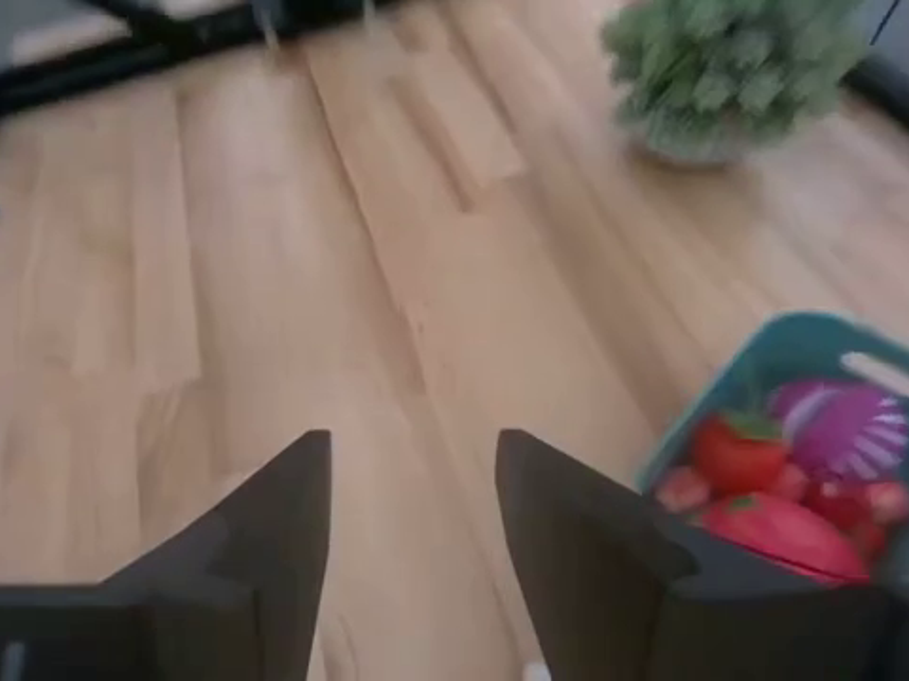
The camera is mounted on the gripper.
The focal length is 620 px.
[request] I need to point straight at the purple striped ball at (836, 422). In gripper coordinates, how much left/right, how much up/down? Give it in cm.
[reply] 21.0 cm right, 7.9 cm down
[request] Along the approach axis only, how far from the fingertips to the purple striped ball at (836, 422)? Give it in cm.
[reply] 15.7 cm
